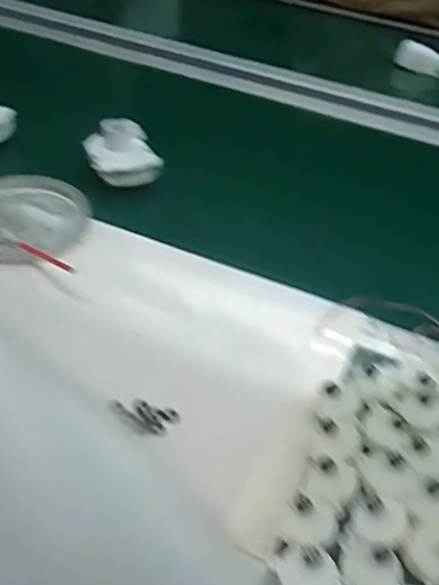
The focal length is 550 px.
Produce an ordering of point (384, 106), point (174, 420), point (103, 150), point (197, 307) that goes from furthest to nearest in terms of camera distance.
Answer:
point (384, 106), point (103, 150), point (197, 307), point (174, 420)

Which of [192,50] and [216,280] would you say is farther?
[192,50]

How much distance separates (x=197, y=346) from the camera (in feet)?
1.494

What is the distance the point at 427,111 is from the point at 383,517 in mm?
717

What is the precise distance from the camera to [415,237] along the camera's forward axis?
894 mm

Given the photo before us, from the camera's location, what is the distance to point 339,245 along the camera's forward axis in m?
0.932

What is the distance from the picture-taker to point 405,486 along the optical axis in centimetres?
33.9

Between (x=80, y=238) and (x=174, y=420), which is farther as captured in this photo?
(x=80, y=238)

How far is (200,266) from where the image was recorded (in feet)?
1.724

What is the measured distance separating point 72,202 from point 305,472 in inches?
14.57

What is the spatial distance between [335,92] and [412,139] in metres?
0.147

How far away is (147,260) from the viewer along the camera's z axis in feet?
1.729

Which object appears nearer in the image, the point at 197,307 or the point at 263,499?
the point at 263,499

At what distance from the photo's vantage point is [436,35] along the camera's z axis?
1.189 m

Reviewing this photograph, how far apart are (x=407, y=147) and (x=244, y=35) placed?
0.632 m

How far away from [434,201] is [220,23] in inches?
28.64

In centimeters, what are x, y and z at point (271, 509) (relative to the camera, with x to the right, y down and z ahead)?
(3.2, 13.4, 33.0)

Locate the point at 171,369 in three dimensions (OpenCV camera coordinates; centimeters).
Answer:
(-3.9, 6.2, 43.6)

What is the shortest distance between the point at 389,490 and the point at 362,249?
2.071 ft

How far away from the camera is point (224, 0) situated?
1.305 meters

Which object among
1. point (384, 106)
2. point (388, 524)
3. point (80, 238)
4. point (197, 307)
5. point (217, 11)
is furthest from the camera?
point (217, 11)

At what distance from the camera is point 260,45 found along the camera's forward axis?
4.169ft

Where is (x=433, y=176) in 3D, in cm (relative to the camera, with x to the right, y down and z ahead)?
(31.4, -16.7, 83.3)
